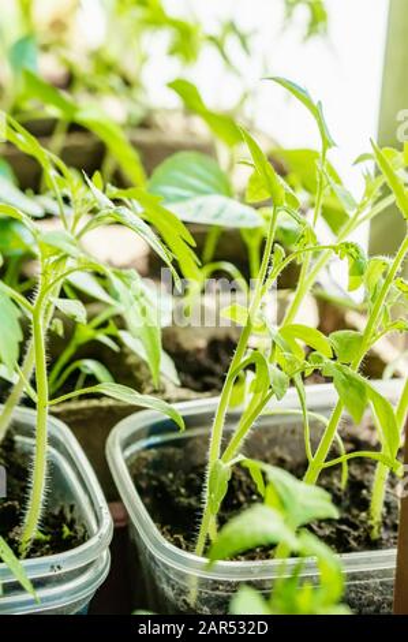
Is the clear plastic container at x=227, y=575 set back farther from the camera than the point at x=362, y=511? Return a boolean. false
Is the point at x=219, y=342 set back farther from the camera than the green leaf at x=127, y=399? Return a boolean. true
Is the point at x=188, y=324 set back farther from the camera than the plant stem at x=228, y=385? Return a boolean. true
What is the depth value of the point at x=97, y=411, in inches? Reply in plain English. The distance from the camera to the point at x=97, y=411 is 25 inches.
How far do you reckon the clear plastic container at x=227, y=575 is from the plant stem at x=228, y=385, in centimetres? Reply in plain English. The distance of the clear plastic container at x=227, y=575 from the plant stem at x=228, y=385 is about 7 centimetres.
